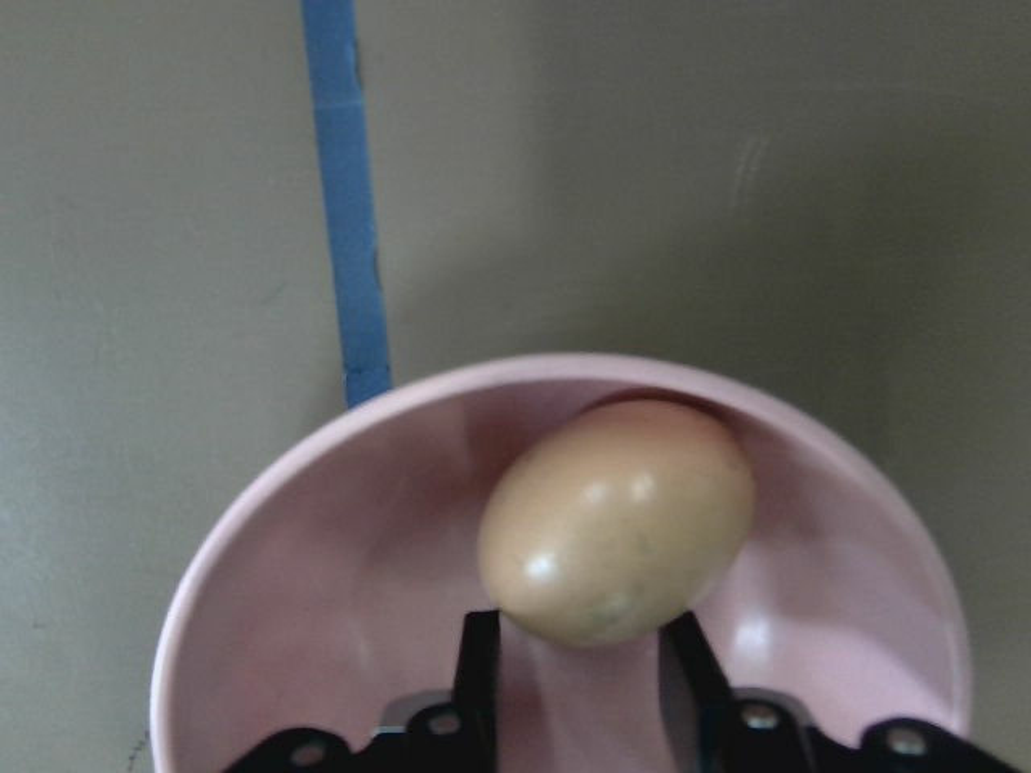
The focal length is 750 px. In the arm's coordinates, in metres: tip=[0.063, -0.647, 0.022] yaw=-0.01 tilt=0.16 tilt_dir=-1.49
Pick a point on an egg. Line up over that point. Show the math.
Egg: pixel (621, 516)
Going straight down, the gripper lands at: (569, 605)
Gap right in the picture ≈ 0.006 m
Gap up in the picture ≈ 0.040 m
Picture right, in the arm's axes = (cos(yaw), sin(yaw)) = (cos(-0.01), sin(-0.01)) = (1.000, -0.010)
Picture up, in the arm's axes = (-sin(yaw), cos(yaw)) = (0.010, 1.000)
Move = gap right * picture right + gap up * picture up = 0.006 * (1.000, -0.010) + 0.040 * (0.010, 1.000) = (0.006, 0.040) m
New position = tip + move = (0.063, -0.647) + (0.006, 0.040) = (0.069, -0.607) m
Length of the move = sqrt(0.006^2 + 0.040^2) = 0.040 m
Lined up already (within 0.02 m)? 0.040 >= 0.02, so no
